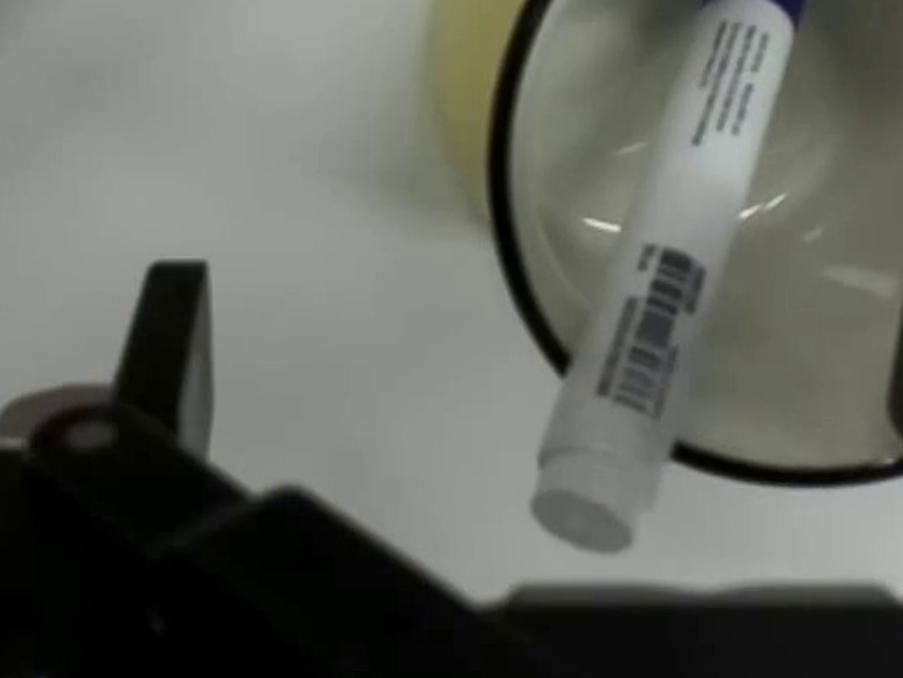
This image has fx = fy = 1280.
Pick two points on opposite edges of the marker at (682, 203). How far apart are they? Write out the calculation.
Actual span: about 1.4 cm
Edge pixels: (639, 190), (737, 221)
Span in pixels = sqrt((737 - 639)^2 + (221 - 190)^2) = 103 px
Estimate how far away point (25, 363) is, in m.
0.254
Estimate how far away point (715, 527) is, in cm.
27.4
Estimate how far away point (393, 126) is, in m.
0.247
